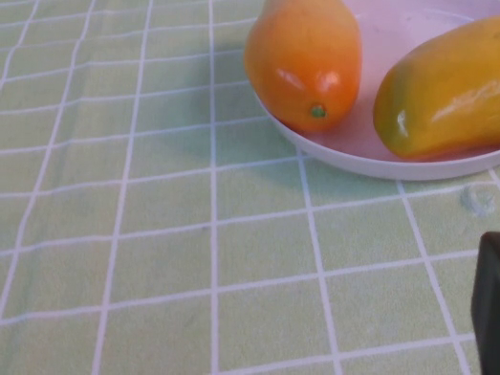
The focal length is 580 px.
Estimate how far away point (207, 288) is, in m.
0.26
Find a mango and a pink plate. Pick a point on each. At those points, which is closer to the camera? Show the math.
Mango: at (485, 83), depth ~ 26.9 cm
Pink plate: at (400, 16), depth ~ 40.5 cm
Depths: 26.9 < 40.5
Closer: mango
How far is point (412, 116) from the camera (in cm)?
26.8
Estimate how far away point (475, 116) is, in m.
0.27
